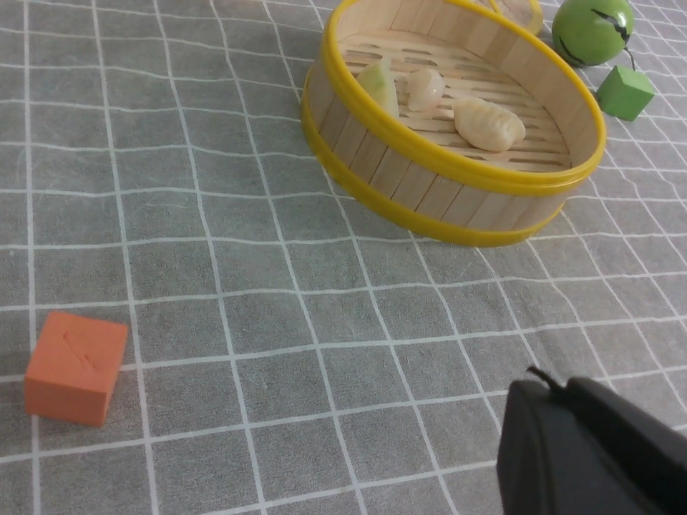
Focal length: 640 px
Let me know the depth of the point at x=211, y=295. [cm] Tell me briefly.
About 36.6 cm.
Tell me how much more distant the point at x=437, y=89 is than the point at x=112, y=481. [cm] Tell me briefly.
22.3 cm farther.
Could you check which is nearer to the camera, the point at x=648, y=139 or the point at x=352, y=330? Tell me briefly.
The point at x=352, y=330 is closest.
